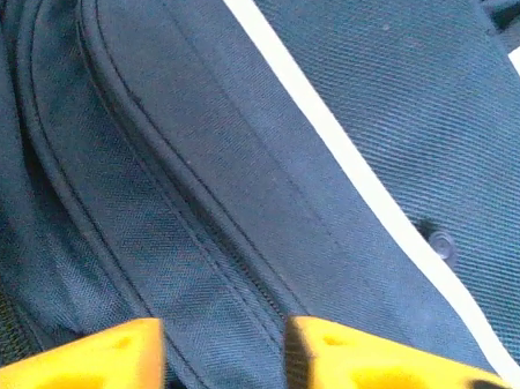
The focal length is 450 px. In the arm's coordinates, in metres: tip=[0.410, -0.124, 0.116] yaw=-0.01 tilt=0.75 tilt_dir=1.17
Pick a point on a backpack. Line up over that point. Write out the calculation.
Backpack: at (215, 114)
Going straight down, the gripper lands at: (170, 317)
Offset right in the picture ≈ 0.010 m
Offset up in the picture ≈ 0.064 m
Picture right, in the arm's axes = (cos(yaw), sin(yaw)) = (cos(-0.01), sin(-0.01)) = (1.000, -0.010)
Picture up, in the arm's axes = (-sin(yaw), cos(yaw)) = (0.010, 1.000)
Move = offset right × picture right + offset up × picture up = 0.010 × (1.000, -0.010) + 0.064 × (0.010, 1.000) = (0.011, 0.064) m
Goal = tip + move = (0.410, -0.124) + (0.011, 0.064) = (0.421, -0.060) m
Distance to move = √(0.011² + 0.064²) = 0.065 m
Lined up to begin with (within 0.02 m)? 0.065 ≥ 0.02, so no
